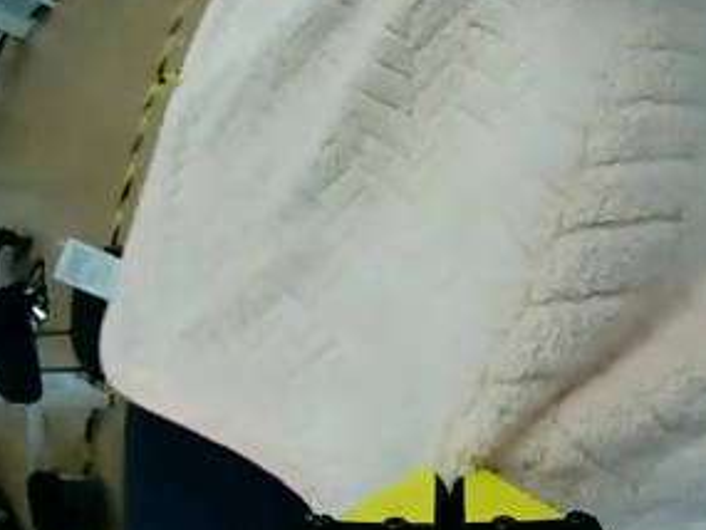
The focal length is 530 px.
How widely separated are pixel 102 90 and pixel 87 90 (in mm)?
175

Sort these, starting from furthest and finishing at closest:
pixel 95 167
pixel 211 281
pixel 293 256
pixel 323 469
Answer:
pixel 95 167 → pixel 211 281 → pixel 293 256 → pixel 323 469

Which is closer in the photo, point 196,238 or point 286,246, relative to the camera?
point 286,246

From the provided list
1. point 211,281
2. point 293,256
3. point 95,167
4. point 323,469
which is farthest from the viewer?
point 95,167

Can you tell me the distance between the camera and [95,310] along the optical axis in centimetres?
108.6

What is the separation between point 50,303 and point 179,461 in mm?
2061

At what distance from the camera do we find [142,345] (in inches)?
10.92

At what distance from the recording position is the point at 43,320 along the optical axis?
1996mm

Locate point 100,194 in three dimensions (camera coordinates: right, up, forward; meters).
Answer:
(-0.983, 0.265, 1.849)

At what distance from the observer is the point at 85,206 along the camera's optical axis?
1909 millimetres

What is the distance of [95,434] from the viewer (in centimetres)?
161.7

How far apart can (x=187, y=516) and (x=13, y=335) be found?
0.997 metres

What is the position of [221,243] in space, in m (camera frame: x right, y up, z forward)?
(-0.066, 0.010, 0.256)

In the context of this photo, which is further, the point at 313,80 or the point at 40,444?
the point at 40,444

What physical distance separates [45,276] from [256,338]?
2241 millimetres

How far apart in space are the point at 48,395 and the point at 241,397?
5.023 ft

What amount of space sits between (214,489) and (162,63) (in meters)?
1.865

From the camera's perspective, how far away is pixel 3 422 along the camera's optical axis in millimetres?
2194

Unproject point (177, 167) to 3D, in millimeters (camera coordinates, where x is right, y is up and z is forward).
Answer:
(-106, 57, 297)

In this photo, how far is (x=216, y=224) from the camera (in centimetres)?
26.1

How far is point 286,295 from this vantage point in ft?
0.726

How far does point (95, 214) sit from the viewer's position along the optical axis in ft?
6.060

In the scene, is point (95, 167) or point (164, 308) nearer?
point (164, 308)
